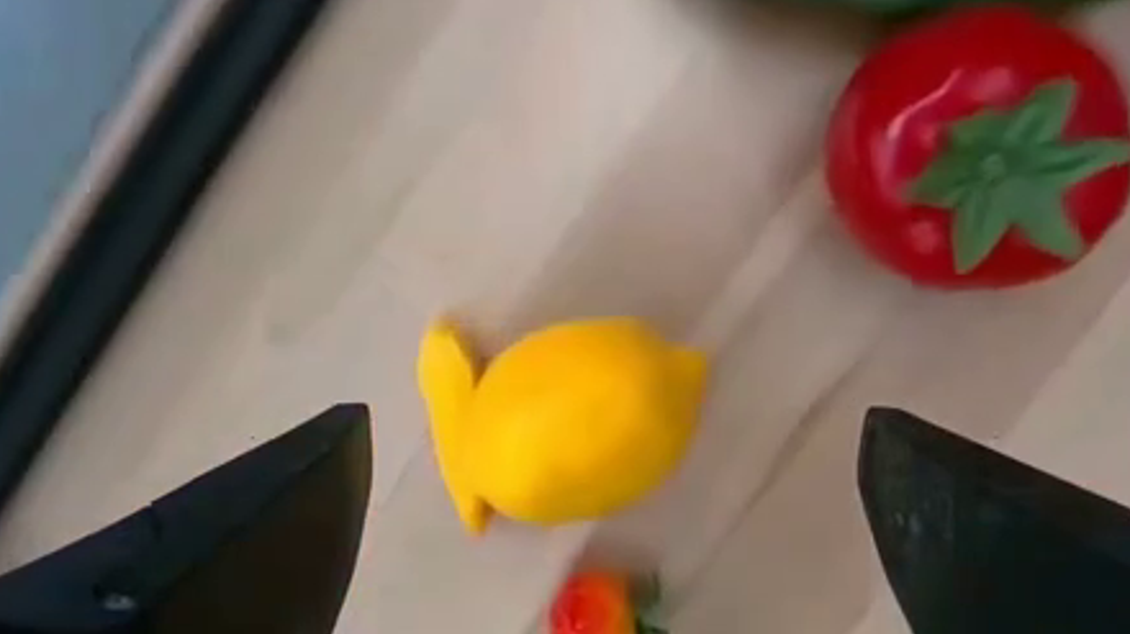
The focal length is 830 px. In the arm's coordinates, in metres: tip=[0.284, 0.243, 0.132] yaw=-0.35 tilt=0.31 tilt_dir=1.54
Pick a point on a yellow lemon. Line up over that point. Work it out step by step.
Yellow lemon: at (561, 427)
Where the gripper would land: (632, 344)
Gap right in the picture ≈ -0.018 m
Gap up in the picture ≈ -0.020 m
Picture right, in the arm's axes = (cos(yaw), sin(yaw)) = (cos(-0.35), sin(-0.35)) = (0.939, -0.343)
Picture up, in the arm's axes = (-sin(yaw), cos(yaw)) = (0.343, 0.939)
Move = gap right * picture right + gap up * picture up = -0.018 * (0.939, -0.343) + (-0.020) * (0.343, 0.939) = (-0.024, -0.013) m
Target = tip + move = (0.284, 0.243) + (-0.024, -0.013) = (0.260, 0.230) m
Distance to move = sqrt((-0.024)^2 + (-0.013)^2) = 0.027 m
Lined up already (within 0.02 m)? 0.027 >= 0.02, so no
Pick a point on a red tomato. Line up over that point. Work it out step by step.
Red tomato: at (984, 96)
Where the gripper would land: (632, 344)
Gap right in the picture ≈ 0.079 m
Gap up in the picture ≈ 0.059 m
Picture right, in the arm's axes = (cos(yaw), sin(yaw)) = (cos(-0.35), sin(-0.35)) = (0.939, -0.343)
Picture up, in the arm's axes = (-sin(yaw), cos(yaw)) = (0.343, 0.939)
Move = gap right * picture right + gap up * picture up = 0.079 * (0.939, -0.343) + 0.059 * (0.343, 0.939) = (0.094, 0.028) m
Target = tip + move = (0.284, 0.243) + (0.094, 0.028) = (0.378, 0.271) m
Distance to move = sqrt(0.094^2 + 0.028^2) = 0.098 m
Lined up already (within 0.02 m)? 0.098 >= 0.02, so no
